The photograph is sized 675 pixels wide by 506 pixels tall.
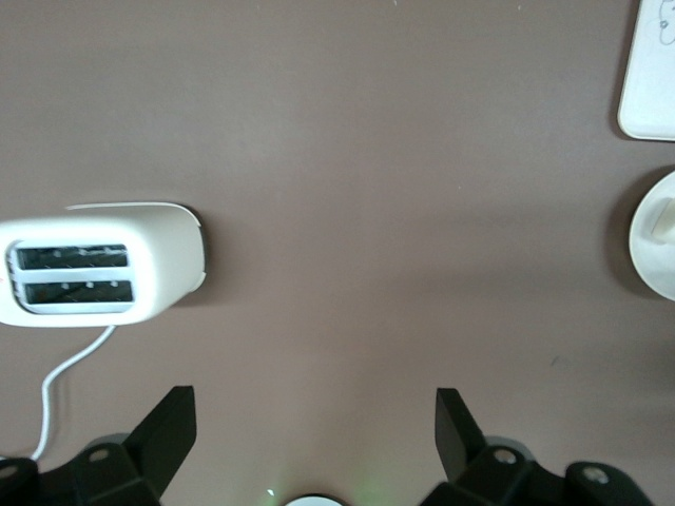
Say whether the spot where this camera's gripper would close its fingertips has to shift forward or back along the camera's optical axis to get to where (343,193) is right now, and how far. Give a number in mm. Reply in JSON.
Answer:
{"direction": "forward", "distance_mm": 426}

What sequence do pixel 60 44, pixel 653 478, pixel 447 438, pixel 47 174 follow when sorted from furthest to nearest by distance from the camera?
pixel 653 478
pixel 47 174
pixel 60 44
pixel 447 438

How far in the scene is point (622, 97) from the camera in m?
0.546

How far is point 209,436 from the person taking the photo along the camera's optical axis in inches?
26.95

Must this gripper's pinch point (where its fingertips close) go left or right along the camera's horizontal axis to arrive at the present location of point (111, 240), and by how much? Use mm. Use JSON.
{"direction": "left", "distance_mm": 250}

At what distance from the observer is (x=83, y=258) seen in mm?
514

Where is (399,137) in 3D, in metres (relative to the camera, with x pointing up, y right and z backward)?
(0.168, 0.082, -0.571)

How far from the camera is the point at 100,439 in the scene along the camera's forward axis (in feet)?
2.267

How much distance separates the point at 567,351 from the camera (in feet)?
2.081

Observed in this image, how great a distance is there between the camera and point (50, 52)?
55.9 cm

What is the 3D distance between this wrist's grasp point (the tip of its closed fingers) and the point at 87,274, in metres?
0.446

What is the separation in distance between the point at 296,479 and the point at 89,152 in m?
0.617

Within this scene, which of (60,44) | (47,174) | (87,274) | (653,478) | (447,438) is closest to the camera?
(447,438)

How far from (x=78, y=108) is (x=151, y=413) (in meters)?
0.604

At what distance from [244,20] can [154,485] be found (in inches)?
22.67

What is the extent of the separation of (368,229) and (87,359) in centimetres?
50.3

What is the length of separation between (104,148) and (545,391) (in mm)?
768

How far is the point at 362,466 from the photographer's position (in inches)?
27.12

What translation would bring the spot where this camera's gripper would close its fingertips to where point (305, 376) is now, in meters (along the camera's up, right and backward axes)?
(-0.129, -0.047, -0.491)

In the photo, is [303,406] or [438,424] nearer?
[438,424]

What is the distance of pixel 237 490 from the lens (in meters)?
0.706

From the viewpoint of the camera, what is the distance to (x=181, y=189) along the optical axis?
23.44 inches

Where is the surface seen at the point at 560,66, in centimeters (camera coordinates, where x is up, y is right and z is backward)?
(25.7, 29.6, -54.5)

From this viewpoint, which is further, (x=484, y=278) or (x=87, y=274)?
(x=484, y=278)

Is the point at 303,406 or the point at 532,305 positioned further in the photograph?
the point at 303,406

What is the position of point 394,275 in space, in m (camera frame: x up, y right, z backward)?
(-0.027, 0.081, -0.615)

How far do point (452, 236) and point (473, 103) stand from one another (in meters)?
0.186
